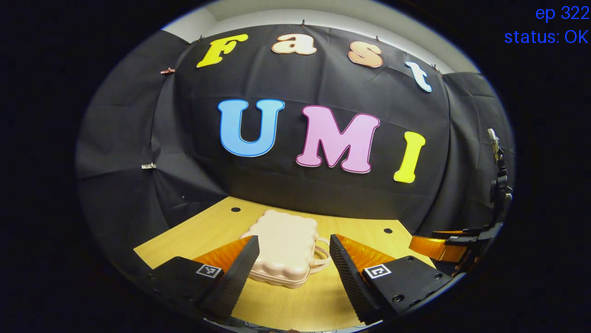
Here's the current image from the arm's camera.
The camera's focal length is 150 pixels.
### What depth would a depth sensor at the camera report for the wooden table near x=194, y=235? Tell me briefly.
Looks like 44 cm.

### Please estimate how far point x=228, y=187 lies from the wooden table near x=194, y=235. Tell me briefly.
Approximately 39 cm.

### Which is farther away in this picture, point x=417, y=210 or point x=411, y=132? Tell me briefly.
That would be point x=417, y=210.

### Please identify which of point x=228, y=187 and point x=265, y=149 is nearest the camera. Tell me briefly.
Point x=265, y=149 sits closer.

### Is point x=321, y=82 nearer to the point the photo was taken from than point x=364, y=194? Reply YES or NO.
YES

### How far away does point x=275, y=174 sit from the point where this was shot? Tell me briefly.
I'd say 71 cm.

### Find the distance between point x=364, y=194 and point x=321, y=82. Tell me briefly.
Best guess: 66 cm.

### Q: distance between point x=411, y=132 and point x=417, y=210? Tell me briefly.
Somewhere around 54 cm.

